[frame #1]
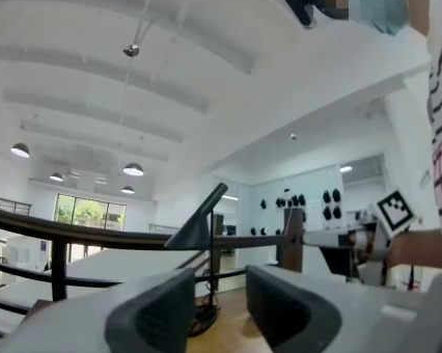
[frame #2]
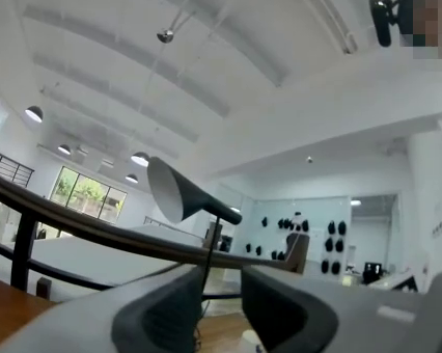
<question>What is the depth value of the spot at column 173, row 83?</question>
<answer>9.8 ft</answer>
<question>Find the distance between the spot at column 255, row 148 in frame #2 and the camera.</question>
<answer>7.4 ft</answer>
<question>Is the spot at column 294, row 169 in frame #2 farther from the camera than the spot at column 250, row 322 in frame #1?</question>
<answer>yes</answer>
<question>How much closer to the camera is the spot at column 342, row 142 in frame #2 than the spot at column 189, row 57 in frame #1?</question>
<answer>3.6 ft</answer>
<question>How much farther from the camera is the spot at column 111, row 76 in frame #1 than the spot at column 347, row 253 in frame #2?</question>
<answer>1.4 ft</answer>
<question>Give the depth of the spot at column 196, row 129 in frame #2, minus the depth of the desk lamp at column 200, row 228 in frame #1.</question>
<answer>12.6 ft</answer>
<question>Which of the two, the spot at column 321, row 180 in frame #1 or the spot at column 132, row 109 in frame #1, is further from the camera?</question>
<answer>the spot at column 132, row 109 in frame #1</answer>
